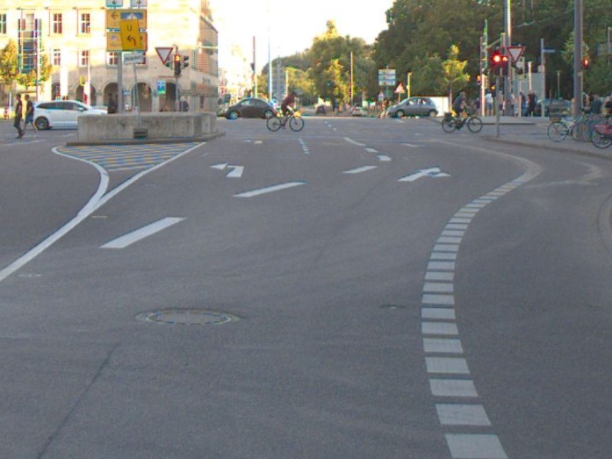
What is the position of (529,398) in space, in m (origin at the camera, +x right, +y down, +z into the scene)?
(1.21, 0.87, 7.81)

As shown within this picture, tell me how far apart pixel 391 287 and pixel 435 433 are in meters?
5.17

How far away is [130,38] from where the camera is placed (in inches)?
1719

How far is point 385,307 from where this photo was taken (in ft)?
36.4

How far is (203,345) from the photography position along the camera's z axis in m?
9.35

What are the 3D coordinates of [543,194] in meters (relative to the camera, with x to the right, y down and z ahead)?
(3.62, -0.52, 21.71)

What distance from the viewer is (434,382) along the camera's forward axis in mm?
8268

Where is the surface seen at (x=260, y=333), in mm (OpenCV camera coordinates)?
(-316, 678, 9804)

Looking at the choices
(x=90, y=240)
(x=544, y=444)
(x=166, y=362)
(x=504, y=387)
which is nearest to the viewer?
(x=544, y=444)

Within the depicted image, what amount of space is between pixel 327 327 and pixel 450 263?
12.7 feet

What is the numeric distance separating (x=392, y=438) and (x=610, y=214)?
12.5 metres

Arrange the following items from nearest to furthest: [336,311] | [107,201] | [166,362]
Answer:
[166,362] < [336,311] < [107,201]

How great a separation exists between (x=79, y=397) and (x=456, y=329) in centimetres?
340

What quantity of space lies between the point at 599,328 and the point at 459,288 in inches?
79.9

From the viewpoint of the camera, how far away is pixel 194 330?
9.88 metres

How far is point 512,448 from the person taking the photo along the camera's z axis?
264 inches

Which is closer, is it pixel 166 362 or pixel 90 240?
pixel 166 362

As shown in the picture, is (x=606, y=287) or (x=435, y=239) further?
(x=435, y=239)

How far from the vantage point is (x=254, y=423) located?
720cm

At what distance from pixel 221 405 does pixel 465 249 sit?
7623mm

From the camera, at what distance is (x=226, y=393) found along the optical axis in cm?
784

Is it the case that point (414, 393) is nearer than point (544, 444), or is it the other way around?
point (544, 444)

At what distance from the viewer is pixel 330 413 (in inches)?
294
